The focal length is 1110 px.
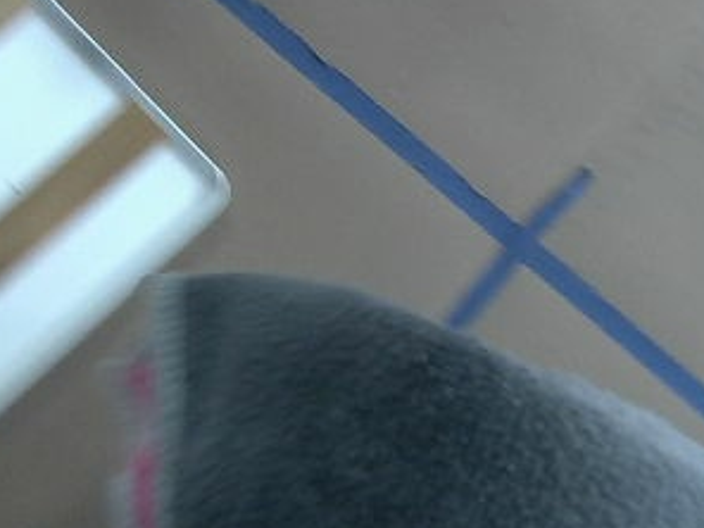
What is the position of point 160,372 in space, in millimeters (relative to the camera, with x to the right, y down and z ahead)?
(-27, 16, 165)

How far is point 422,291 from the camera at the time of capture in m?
0.409

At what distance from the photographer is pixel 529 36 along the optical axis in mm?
406

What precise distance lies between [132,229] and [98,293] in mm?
25

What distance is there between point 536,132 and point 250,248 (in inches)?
4.48

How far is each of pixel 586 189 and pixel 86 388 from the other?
0.194 m

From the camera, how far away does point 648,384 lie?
16.58 inches

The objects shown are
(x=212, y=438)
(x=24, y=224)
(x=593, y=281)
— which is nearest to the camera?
(x=212, y=438)

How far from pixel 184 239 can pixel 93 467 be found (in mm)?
85

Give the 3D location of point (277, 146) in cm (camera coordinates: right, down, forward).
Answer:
(-2.7, -4.2, 39.9)

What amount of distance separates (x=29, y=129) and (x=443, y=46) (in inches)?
5.79

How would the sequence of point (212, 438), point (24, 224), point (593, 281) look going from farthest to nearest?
1. point (593, 281)
2. point (24, 224)
3. point (212, 438)

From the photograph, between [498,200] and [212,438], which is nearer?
[212,438]

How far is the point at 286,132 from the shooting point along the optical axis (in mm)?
399

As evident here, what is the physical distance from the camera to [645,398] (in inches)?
16.60

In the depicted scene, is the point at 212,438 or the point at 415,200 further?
the point at 415,200

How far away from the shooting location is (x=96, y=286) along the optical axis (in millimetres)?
394

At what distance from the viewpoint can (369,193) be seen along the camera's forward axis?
0.404 m

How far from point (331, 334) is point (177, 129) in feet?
0.815

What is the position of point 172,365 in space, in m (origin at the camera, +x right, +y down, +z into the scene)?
(-0.026, 0.014, 0.165)

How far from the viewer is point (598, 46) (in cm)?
40.9

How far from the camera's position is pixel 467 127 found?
40.6cm
